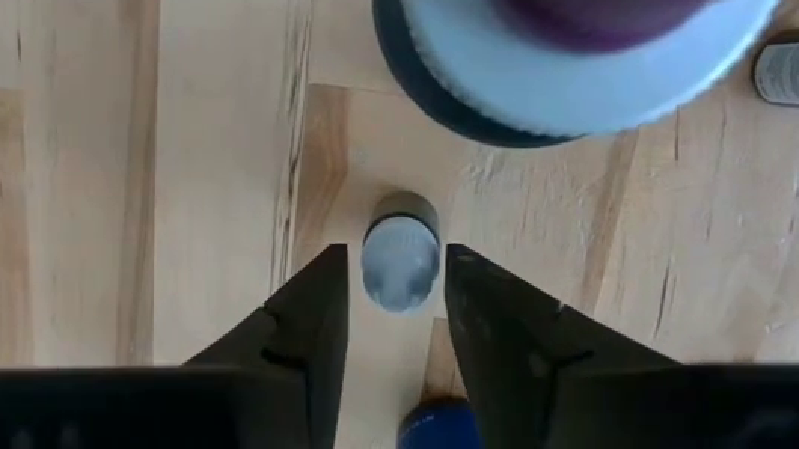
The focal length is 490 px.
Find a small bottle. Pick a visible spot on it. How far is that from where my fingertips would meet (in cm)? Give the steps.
Where the fingertips would meet: pixel (402, 261), depth: about 10.9 cm
Small bottle: pixel (790, 73), depth: about 10.8 cm
Ahead = object depth - fingertip depth = 10.8 - 10.9 = -0.1 cm
Right of the fingertips: about 8.7 cm
Down from the fingertips: about -4.2 cm
Distance = sqrt(ahead^2 + right^2 + down^2) = sqrt((-0.1)^2 + 8.7^2 + (-4.2)^2) = 9.7 cm
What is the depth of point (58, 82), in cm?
14.4
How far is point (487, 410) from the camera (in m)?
0.081
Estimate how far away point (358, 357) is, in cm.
15.1
